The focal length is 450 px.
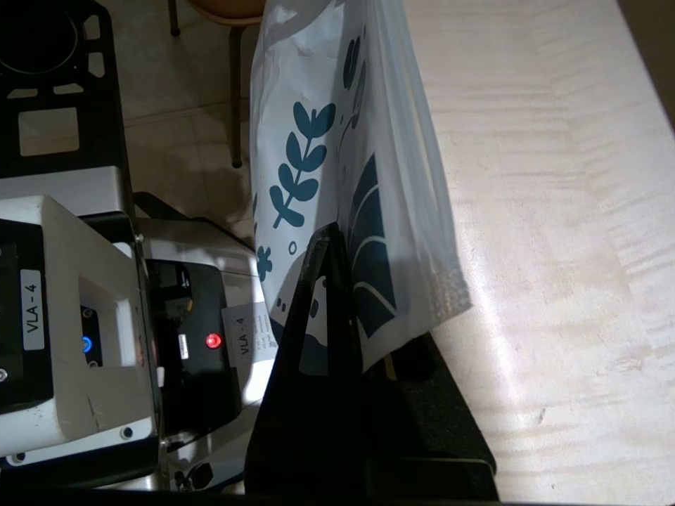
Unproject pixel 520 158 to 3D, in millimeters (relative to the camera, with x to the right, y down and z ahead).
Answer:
(129, -67, 331)

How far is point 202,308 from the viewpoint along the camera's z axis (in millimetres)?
771

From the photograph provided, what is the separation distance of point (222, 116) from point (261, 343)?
0.67 meters

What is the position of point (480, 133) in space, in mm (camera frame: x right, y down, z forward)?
(101, -86, 332)

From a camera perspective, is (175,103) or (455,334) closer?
(455,334)

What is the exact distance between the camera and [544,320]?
306 millimetres

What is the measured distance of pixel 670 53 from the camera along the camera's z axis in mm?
371

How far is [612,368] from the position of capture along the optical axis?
0.999 ft

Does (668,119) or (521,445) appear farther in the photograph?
(668,119)

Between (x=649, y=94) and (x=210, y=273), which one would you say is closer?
(x=649, y=94)

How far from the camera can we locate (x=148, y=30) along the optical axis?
3.965ft

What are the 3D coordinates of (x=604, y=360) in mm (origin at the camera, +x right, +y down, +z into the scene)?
(172, 70, 305)

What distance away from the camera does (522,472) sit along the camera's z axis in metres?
0.28

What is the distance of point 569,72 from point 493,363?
0.23 metres

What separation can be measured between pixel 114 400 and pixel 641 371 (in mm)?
357

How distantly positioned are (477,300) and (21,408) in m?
0.26

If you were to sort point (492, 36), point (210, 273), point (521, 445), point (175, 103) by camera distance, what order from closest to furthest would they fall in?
1. point (521, 445)
2. point (492, 36)
3. point (210, 273)
4. point (175, 103)

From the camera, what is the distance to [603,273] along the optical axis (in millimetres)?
320

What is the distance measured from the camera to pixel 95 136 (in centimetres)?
48.5

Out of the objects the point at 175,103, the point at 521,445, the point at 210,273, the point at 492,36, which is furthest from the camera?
the point at 175,103

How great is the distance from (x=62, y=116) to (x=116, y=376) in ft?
1.08

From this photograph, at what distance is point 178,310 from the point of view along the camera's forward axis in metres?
0.78

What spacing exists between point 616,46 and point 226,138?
0.94 meters
